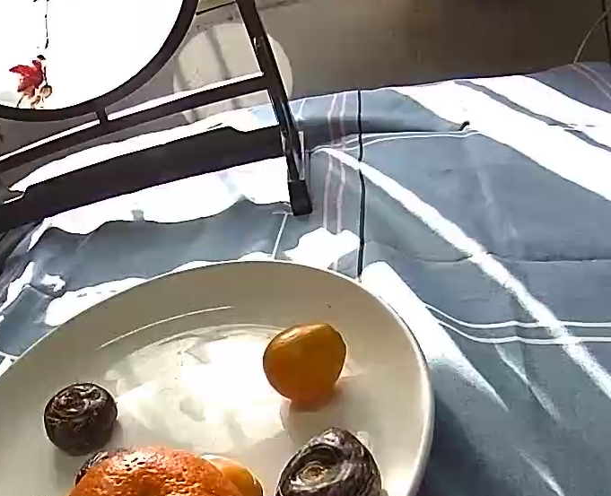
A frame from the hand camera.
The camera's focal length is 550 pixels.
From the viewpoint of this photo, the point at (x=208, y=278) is 35.2 centimeters away.
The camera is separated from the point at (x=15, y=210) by 55.6 centimeters.
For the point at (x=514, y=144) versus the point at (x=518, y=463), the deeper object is the point at (x=514, y=144).
